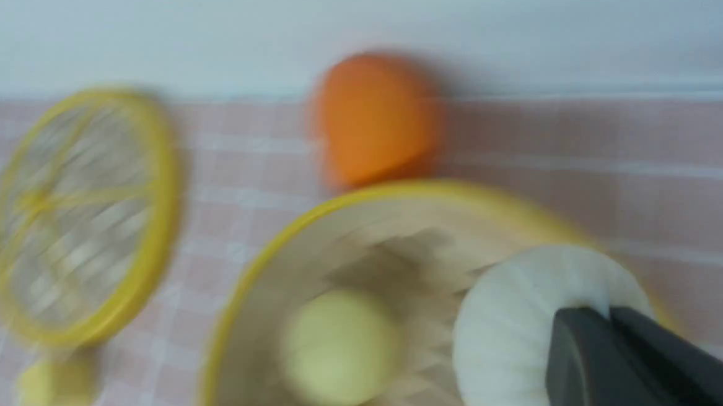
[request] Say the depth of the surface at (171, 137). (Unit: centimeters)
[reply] 43.0 centimeters.
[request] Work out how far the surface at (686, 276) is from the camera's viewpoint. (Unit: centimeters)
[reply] 24.6 centimeters.
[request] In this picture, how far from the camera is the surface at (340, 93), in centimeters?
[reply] 29.0 centimeters.
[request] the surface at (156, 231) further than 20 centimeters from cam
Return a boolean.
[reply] True
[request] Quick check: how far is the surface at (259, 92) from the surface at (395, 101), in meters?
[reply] 0.142 meters.
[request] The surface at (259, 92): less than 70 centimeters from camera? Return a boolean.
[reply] True
